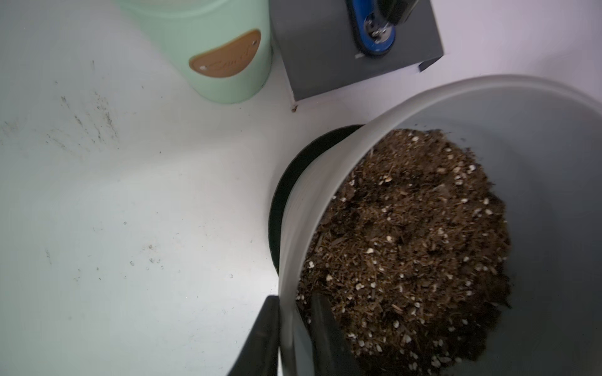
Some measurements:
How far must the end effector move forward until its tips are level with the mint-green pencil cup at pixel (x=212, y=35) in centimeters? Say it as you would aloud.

ten centimetres

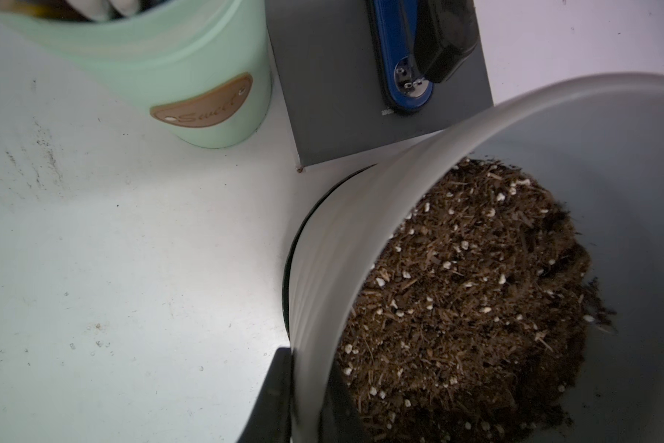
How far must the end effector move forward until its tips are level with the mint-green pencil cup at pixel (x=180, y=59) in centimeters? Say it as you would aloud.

five centimetres

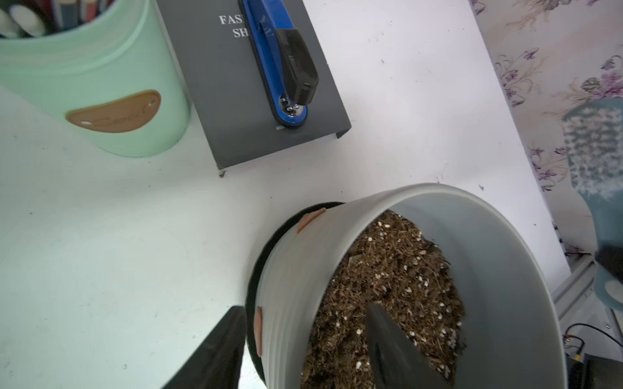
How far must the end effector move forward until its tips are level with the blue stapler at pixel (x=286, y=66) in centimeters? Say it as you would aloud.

seventeen centimetres

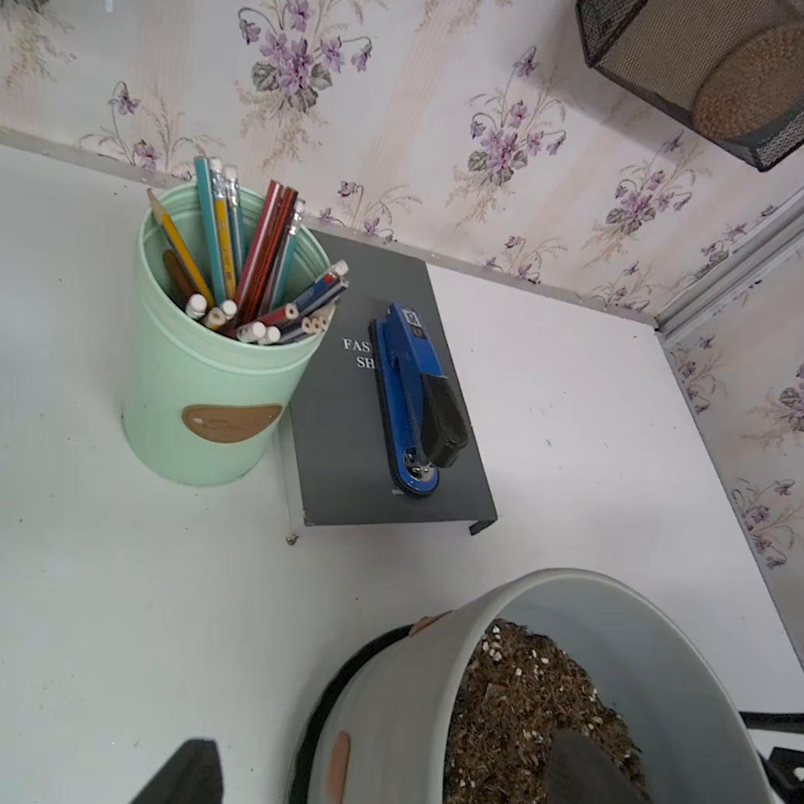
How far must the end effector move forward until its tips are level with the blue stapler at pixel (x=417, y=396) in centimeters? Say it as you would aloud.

thirty-two centimetres

